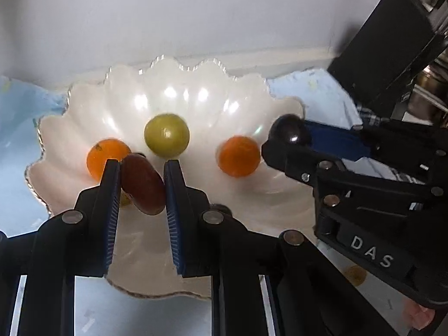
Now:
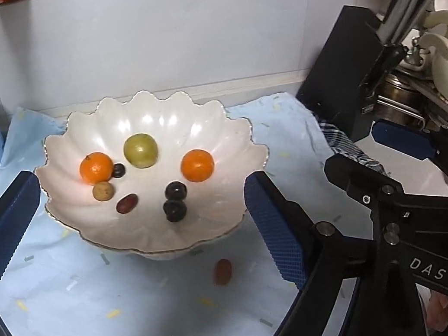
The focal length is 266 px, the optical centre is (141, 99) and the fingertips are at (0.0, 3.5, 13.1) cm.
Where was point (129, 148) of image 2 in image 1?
[154, 133]
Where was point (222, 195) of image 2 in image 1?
[272, 196]
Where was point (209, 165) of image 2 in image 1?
[255, 156]
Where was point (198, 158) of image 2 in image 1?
[242, 147]
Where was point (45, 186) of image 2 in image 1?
[40, 191]
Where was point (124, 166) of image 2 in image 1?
[146, 156]
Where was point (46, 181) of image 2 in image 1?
[42, 184]
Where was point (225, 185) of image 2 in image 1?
[274, 182]
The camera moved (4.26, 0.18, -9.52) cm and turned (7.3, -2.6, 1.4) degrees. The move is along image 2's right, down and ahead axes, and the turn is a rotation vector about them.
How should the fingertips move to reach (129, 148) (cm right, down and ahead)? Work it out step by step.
Same point in image 1: (154, 133)
Lens distortion: small
With the camera's turn undone = (154, 133) rotated by (-7.3, 2.6, -1.4) degrees = (168, 168)
Parallax in x = 168 - 129 = 39 px
Pixels from centre = 168 - 141 = 27 px
Depth = (focal length × move right - pixels from centre × move ahead) / parallax = (266 × 4.26 - 27 × (-9.52)) / 39 = (1133.16 - (-257.04)) / 39 = 1390.2 / 39 = 35.6 cm
Right of the camera = (x - centre x) × depth / focal length = (129 - 141) × 35.6 / 266 = -1.6 cm
Down from the camera = (y - centre y) × depth / focal length = (148 - 99) × 35.6 / 266 = 6.6 cm
Offset = (right, down, depth) - fingertips = (-1.6, 6.6, 35.6) - (0.0, 3.5, 13.1) = (-1.6, 3.1, 22.5) cm
Between the fingers? no
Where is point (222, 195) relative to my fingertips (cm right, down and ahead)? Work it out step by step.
Same point in image 1: (272, 196)
Lens distortion: too large to triangulate
Depth by eye ≈ 31.1 cm
Right of the camera ≈ 10.3 cm
Down from the camera ≈ 12.2 cm
Offset = (right, down, depth) - fingertips = (10.3, 12.2, 31.1) - (0.0, 3.5, 13.1) = (10.3, 8.7, 18.0) cm
Between the fingers? no
